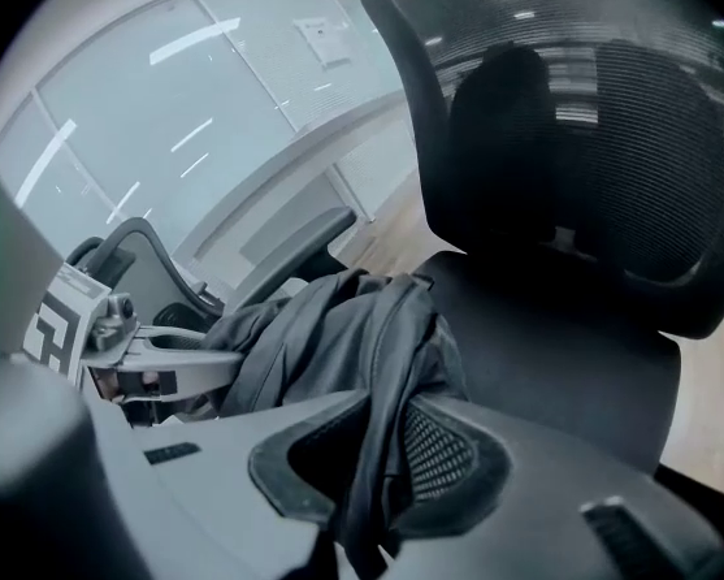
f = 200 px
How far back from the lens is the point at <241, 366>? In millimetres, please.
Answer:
Roughly 147 millimetres from the viewpoint.
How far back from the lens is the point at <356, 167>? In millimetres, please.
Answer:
Roughly 1393 millimetres from the viewpoint.
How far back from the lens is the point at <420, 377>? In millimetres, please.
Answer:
Roughly 100 millimetres from the viewpoint.
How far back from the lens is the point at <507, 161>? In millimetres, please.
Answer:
Roughly 180 millimetres from the viewpoint.
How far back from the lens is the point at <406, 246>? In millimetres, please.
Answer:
Roughly 1167 millimetres from the viewpoint.
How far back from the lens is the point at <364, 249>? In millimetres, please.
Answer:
Roughly 1392 millimetres from the viewpoint.
